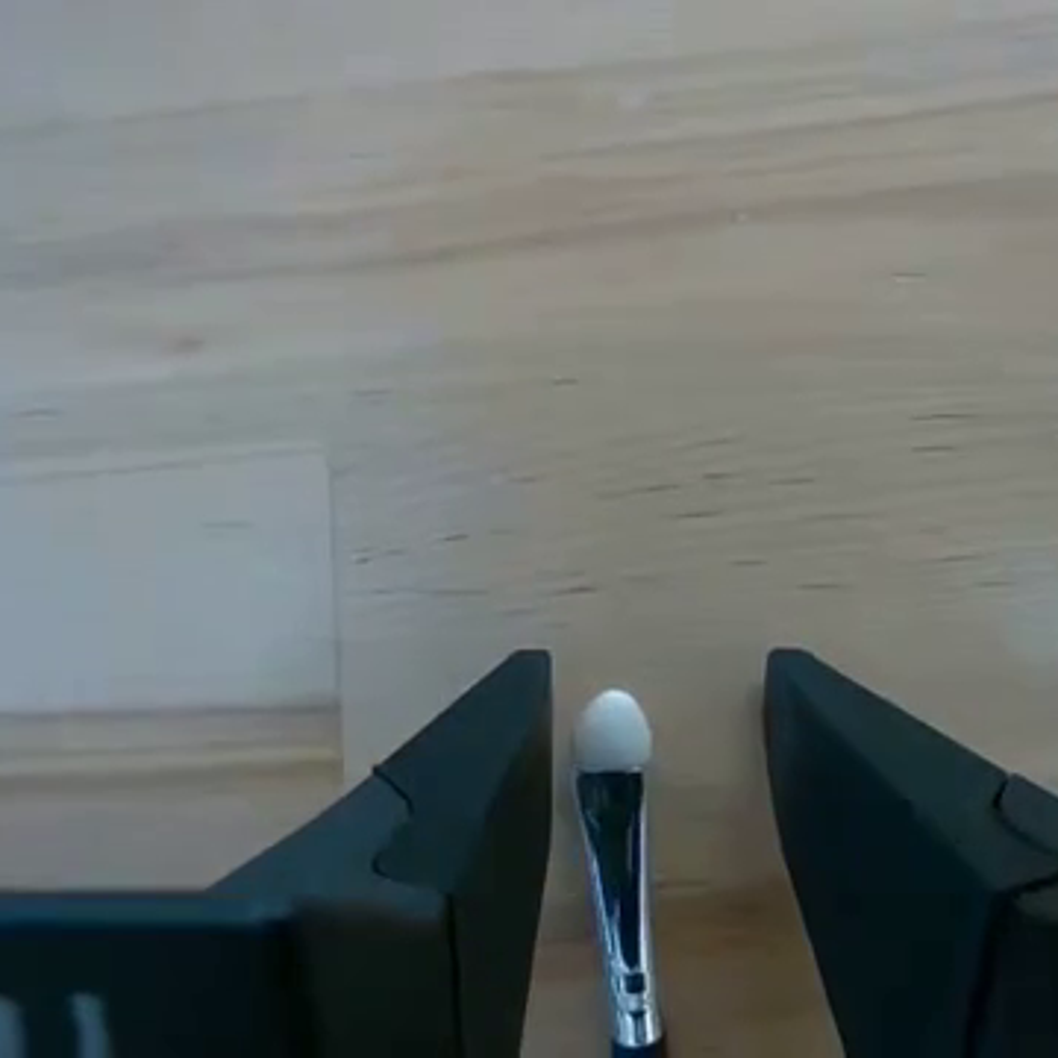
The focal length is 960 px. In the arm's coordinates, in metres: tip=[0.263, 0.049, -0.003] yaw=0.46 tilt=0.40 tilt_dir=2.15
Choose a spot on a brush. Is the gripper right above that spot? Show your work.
Brush: pixel (615, 730)
Going straight down, the gripper lands at: (671, 695)
Gap right in the image ≈ -0.007 m
Gap up in the image ≈ -0.004 m
Image right, in the arm's axes = (cos(yaw), sin(yaw)) = (cos(0.46), sin(0.46)) = (0.896, 0.444)
Image up, in the arm's axes = (-sin(yaw), cos(yaw)) = (-0.444, 0.896)
Move = gap right * image right + gap up * image up = -0.007 * (0.896, 0.444) + (-0.004) * (-0.444, 0.896) = (-0.004, -0.007) m
Target = tip + move = (0.263, 0.049) + (-0.004, -0.007) = (0.259, 0.042) m
Length of the move = sqrt((-0.004)^2 + (-0.007)^2) = 0.008 m
Lined up (within 0.02 m)? 0.008 < 0.02, so yes
